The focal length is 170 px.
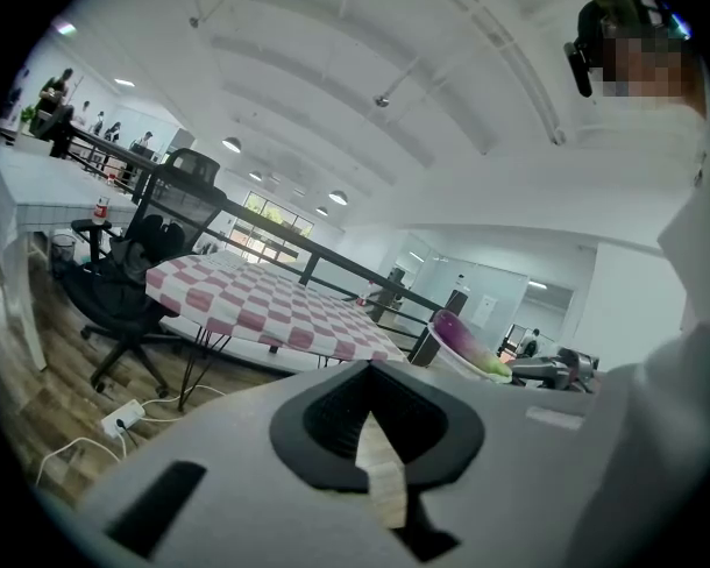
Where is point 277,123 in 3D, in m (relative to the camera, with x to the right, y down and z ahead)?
(-2.109, -4.212, 3.464)

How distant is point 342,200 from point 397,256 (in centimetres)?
209.1

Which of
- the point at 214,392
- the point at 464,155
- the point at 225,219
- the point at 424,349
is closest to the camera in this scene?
the point at 214,392

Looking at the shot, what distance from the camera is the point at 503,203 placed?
172.1 centimetres

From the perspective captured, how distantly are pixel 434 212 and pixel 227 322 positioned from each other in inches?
130.27

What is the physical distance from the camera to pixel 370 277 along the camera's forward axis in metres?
1.44

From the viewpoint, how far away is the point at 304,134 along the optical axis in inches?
146.05

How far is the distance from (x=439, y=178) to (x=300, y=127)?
3.66m

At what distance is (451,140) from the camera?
2.47 meters

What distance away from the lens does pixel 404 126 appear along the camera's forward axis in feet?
8.76

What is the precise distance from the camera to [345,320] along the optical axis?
0.95m

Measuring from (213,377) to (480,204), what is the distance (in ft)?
11.28

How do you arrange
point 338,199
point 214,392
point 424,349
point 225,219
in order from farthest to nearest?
point 225,219, point 338,199, point 424,349, point 214,392

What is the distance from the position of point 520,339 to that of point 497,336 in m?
3.10

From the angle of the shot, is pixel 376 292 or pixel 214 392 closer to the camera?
pixel 214 392

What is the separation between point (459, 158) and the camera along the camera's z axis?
2671 millimetres

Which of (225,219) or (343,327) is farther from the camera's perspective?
(225,219)

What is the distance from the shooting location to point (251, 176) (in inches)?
213.55

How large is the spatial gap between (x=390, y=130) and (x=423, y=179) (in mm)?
1309

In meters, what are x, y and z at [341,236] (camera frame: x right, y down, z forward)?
(-0.514, -1.786, 6.508)

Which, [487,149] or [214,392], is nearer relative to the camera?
[214,392]

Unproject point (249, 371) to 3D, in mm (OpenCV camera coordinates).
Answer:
(-794, 663, 1150)

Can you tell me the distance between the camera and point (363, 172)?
4557mm
